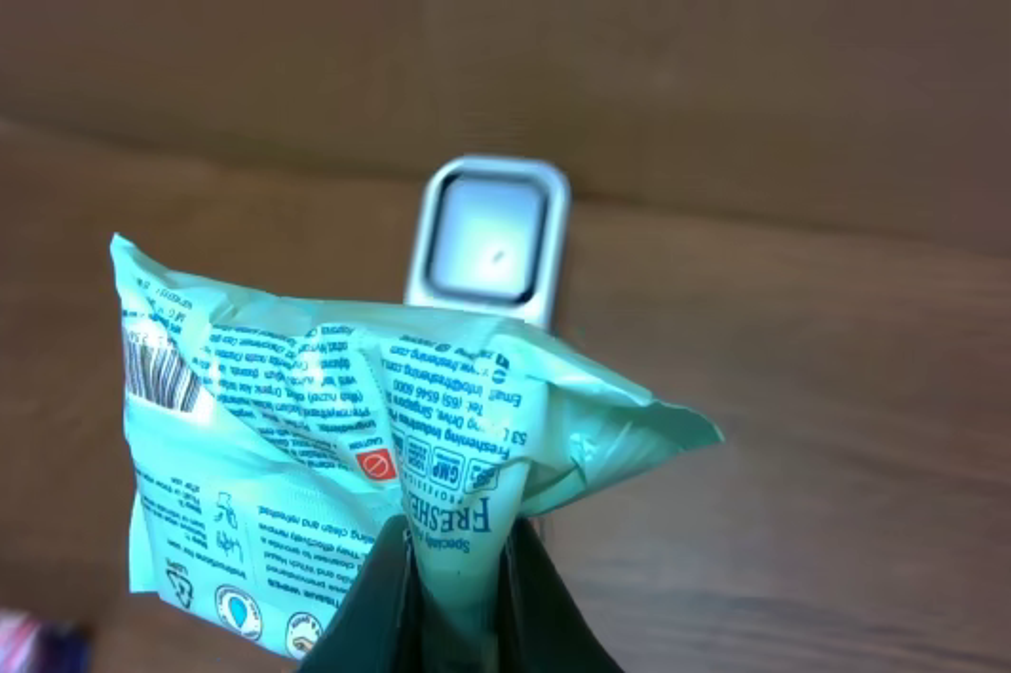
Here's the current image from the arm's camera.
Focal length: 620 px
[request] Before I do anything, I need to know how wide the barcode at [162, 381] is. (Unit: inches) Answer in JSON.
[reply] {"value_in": 0.4}
